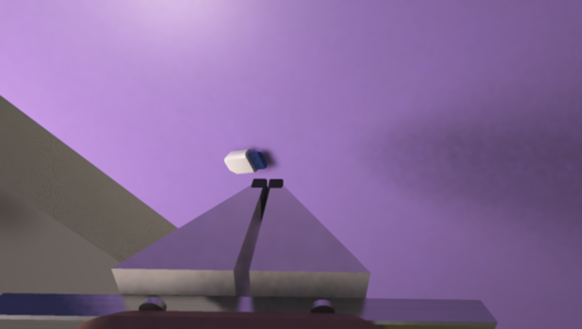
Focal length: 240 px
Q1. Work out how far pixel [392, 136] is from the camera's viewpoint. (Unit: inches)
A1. ~5.4 in

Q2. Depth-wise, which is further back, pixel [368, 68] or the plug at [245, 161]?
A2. The plug at [245, 161]

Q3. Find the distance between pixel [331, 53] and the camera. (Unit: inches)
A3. ~4.8 in

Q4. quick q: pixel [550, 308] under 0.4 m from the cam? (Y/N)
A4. Y

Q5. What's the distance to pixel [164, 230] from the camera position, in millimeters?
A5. ~2330 mm

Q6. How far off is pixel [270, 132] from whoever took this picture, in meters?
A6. ~0.166 m

